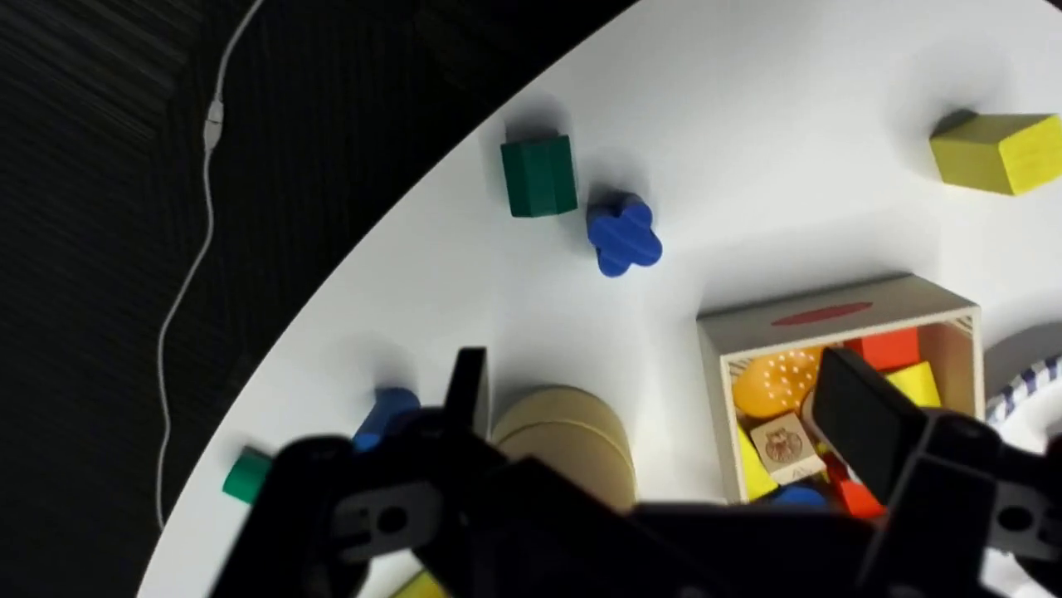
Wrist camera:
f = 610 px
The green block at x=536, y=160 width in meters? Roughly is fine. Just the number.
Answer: 0.04
